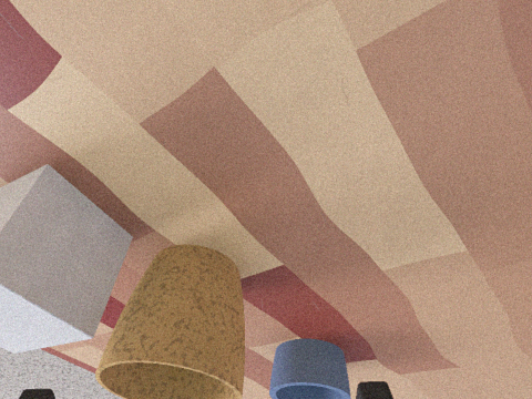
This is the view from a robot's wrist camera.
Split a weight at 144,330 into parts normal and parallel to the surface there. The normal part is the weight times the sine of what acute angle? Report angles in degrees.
3
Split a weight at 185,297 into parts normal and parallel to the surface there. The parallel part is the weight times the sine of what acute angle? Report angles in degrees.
82
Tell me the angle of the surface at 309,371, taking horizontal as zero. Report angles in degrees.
87
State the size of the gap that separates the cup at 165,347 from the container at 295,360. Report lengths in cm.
5.2
